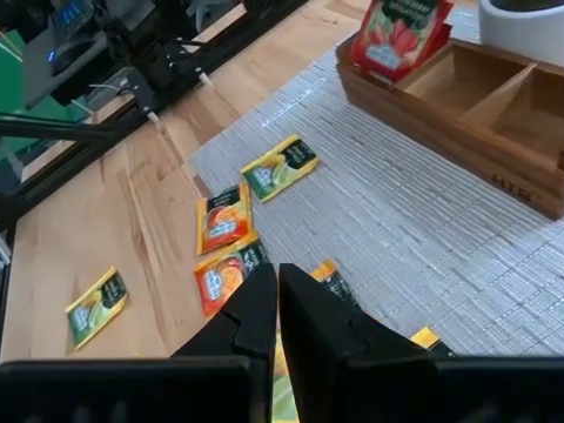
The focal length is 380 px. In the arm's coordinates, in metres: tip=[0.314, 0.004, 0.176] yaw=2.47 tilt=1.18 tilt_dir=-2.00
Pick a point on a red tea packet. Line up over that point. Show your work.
Red tea packet: pixel (397, 33)
Where the gripper would land: below the image
Gap right in the image: about 0.084 m
Gap up in the image: about 0.291 m
Image right, in the arm's axes = (cos(yaw), sin(yaw)) = (cos(2.47), sin(2.47)) = (-0.783, 0.622)
Image up, in the arm's axes = (-sin(yaw), cos(yaw)) = (-0.622, -0.783)
Move = gap right * image right + gap up * image up = 0.084 * (-0.783, 0.622) + 0.291 * (-0.622, -0.783) = (-0.247, -0.176) m
New position = tip + move = (0.314, 0.004) + (-0.247, -0.176) = (0.067, -0.172) m
Distance to move = sqrt((-0.247)^2 + (-0.176)^2) = 0.303 m
Lined up to begin with (within 0.02 m)? 0.303 >= 0.02, so no
